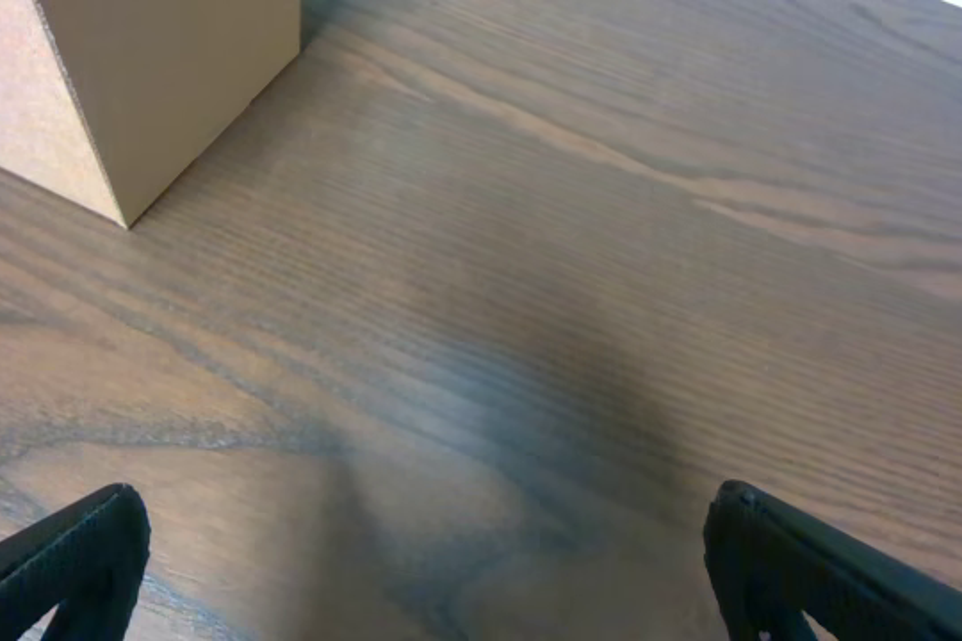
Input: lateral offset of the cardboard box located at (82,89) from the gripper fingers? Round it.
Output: Should be 4 in to the left.
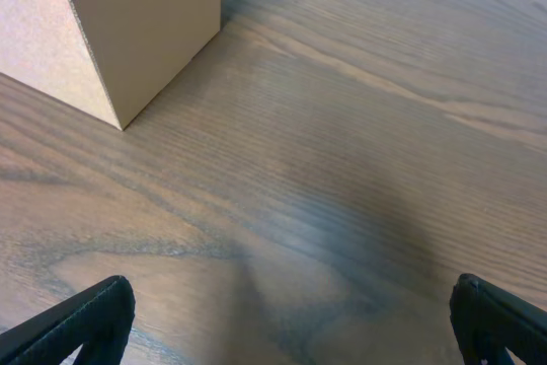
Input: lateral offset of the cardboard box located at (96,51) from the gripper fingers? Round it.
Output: Should be 4 in to the left.
